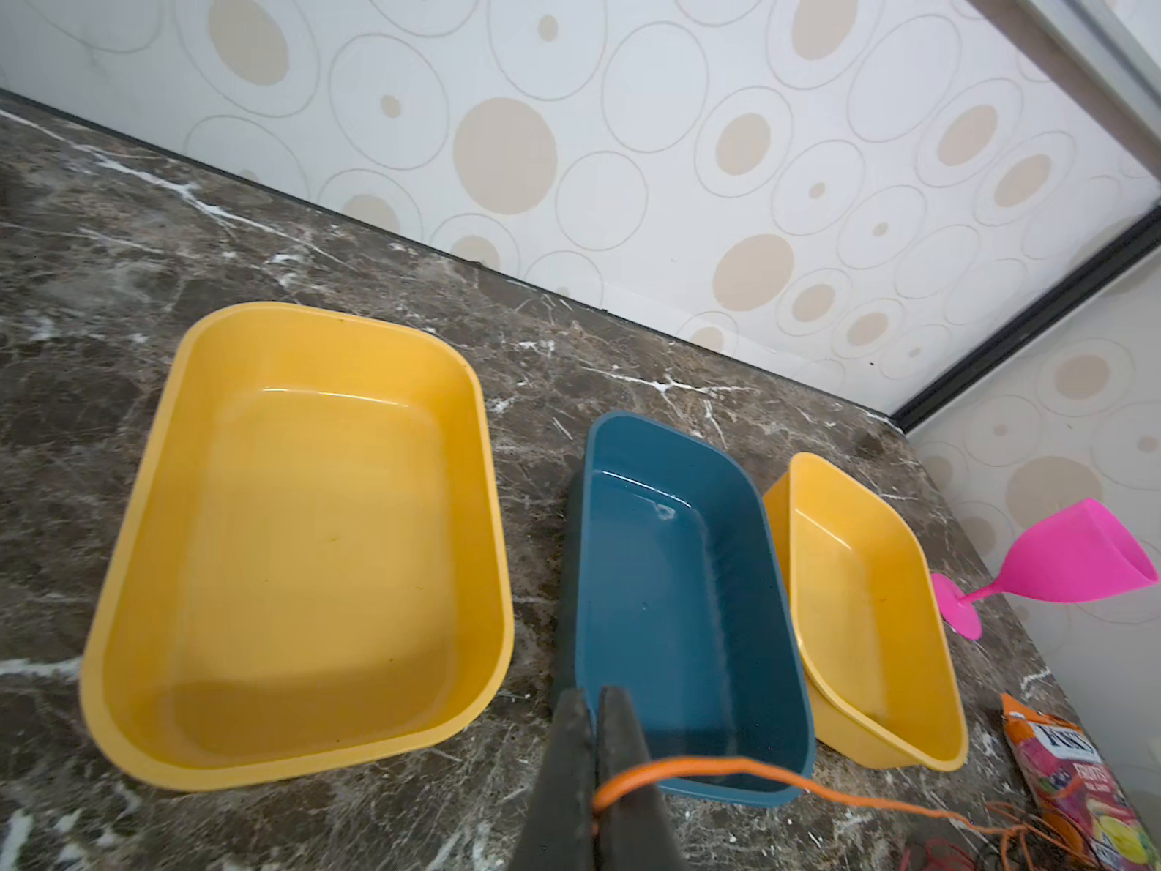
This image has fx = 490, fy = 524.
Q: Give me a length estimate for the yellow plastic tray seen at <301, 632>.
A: 24.2 cm
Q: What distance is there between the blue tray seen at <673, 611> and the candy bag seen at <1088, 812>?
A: 40.8 cm
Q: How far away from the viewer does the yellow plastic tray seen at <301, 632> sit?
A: 26.2 cm
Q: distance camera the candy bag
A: 42.3 cm
